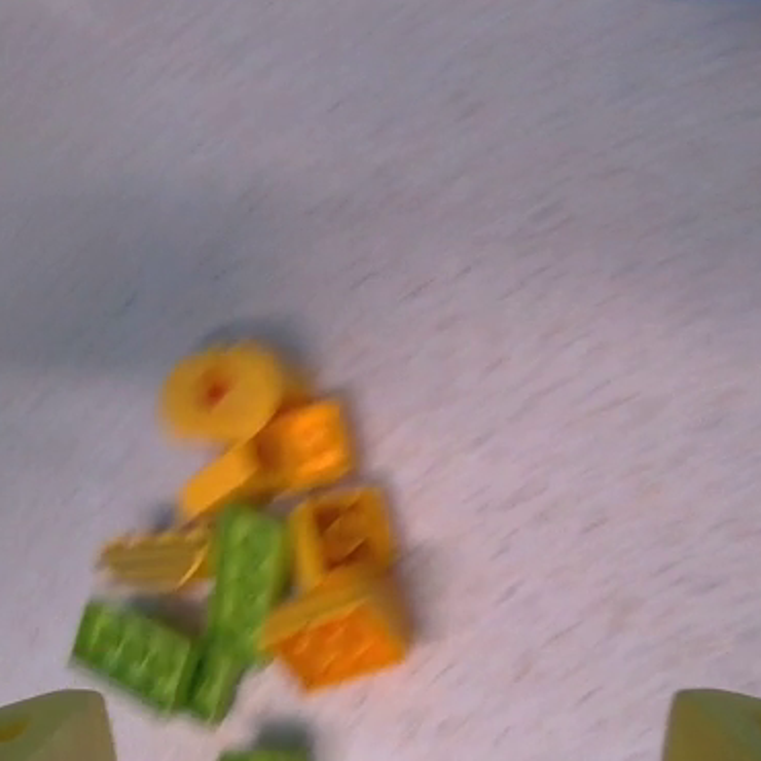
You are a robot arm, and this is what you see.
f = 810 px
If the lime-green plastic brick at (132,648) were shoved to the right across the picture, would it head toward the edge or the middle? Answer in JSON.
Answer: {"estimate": "the middle"}
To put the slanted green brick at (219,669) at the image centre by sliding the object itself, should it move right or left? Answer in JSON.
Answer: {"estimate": "right"}
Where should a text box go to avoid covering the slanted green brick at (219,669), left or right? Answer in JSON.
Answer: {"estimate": "right"}
